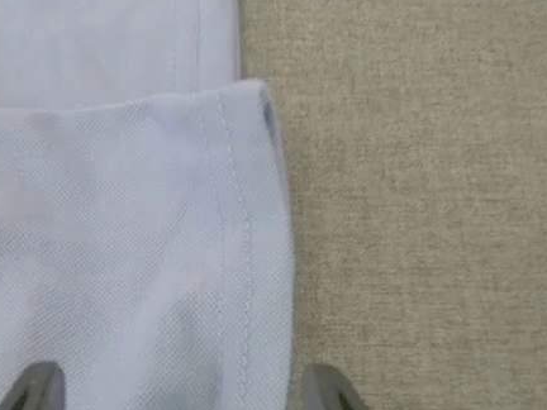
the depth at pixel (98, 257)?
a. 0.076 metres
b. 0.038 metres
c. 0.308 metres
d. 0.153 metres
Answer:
d
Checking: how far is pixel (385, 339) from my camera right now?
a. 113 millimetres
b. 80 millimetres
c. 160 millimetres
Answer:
c
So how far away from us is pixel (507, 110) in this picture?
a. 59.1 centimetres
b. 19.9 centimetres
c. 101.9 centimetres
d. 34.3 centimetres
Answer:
b
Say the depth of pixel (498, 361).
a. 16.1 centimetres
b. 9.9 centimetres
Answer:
a
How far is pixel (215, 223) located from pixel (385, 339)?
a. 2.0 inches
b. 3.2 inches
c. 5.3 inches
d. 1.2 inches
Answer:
a
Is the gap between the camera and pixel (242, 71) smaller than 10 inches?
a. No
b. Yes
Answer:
b
